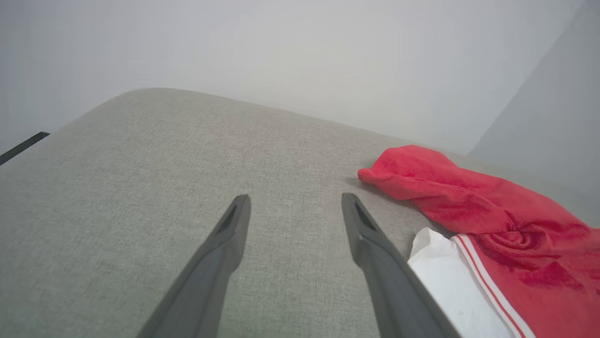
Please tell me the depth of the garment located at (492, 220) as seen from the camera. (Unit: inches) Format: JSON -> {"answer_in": 8.7}
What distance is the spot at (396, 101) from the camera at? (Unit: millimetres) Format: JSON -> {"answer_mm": 617}
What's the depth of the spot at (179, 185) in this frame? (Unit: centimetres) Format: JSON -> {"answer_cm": 22.9}
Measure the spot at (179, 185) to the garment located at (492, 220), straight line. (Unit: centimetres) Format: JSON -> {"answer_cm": 31.3}
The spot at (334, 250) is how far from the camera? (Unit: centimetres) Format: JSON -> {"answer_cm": 20.5}
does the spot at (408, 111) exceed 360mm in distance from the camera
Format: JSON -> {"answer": true}
